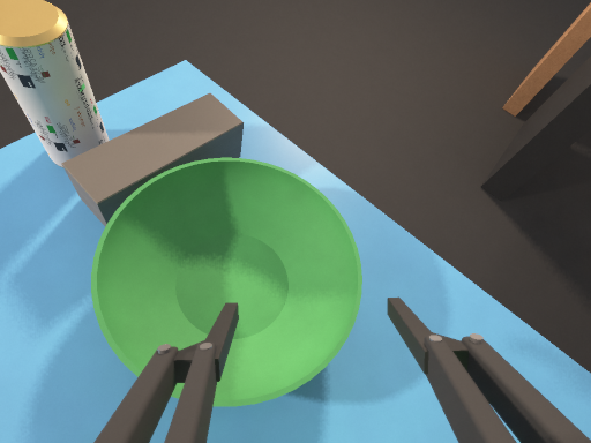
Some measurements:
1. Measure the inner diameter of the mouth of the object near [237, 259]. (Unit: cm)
18.9
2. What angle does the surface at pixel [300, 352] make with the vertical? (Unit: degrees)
48
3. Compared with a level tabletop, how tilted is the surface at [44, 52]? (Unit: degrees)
90
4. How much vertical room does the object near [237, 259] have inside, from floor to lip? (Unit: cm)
4.7
